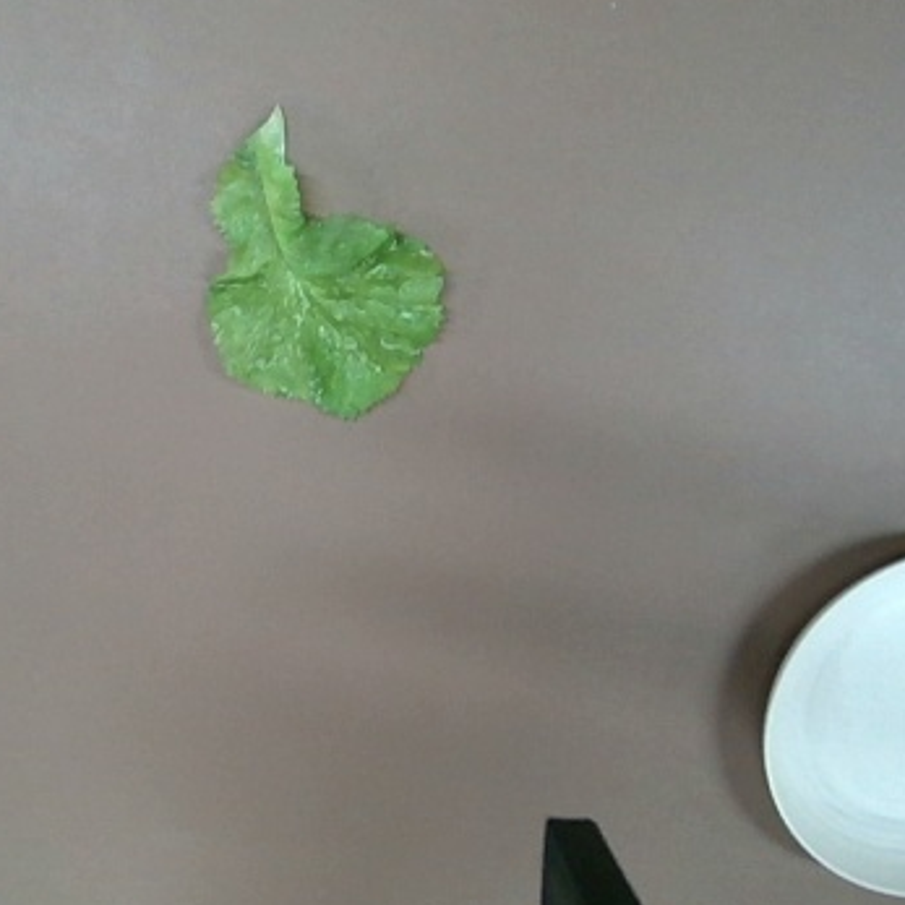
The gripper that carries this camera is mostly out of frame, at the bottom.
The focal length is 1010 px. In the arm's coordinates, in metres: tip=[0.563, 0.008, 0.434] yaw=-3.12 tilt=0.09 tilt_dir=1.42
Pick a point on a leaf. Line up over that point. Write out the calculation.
Leaf: at (327, 311)
Where the gripper would land: (302, 469)
Error right in the image ≈ 0.016 m
Error up in the image ≈ 0.091 m
Image right, in the arm's axes = (cos(yaw), sin(yaw)) = (cos(-3.12), sin(-3.12)) = (-1.000, -0.022)
Image up, in the arm's axes = (-sin(yaw), cos(yaw)) = (0.022, -1.000)
Move = error right × image right + error up × image up = 0.016 × (-1.000, -0.022) + 0.091 × (0.022, -1.000) = (-0.014, -0.091) m
Goal = tip + move = (0.563, 0.008) + (-0.014, -0.091) = (0.549, -0.083) m
Distance to move = √((-0.014)² + (-0.091)²) = 0.092 m
Lined up before the move (within 0.02 m)? 0.092 ≥ 0.02, so no
